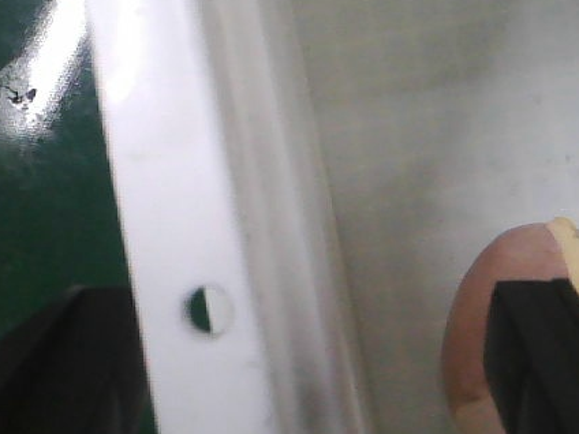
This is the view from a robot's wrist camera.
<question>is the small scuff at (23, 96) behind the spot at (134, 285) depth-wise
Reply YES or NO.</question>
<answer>YES</answer>
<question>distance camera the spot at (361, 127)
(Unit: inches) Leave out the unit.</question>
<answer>11.4</answer>
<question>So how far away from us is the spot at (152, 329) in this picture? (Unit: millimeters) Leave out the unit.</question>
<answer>102</answer>
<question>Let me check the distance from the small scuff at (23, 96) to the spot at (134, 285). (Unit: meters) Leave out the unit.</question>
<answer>0.250</answer>
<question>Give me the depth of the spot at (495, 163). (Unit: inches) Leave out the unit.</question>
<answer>11.3</answer>
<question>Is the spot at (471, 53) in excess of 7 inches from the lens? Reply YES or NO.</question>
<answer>YES</answer>
